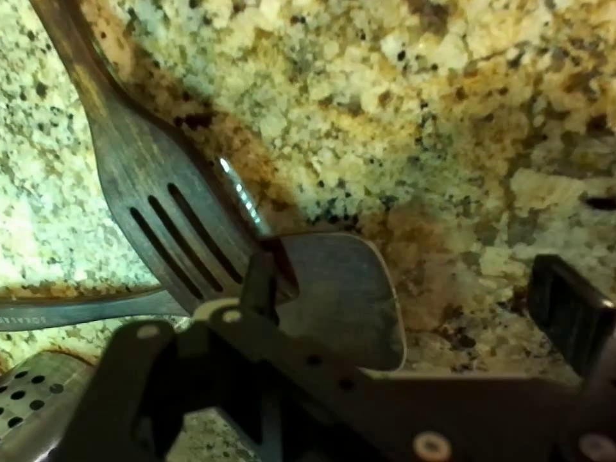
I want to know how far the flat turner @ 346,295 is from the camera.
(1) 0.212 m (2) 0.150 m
1

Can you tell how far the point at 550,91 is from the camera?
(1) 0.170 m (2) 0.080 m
1

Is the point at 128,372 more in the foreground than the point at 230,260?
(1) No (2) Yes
2

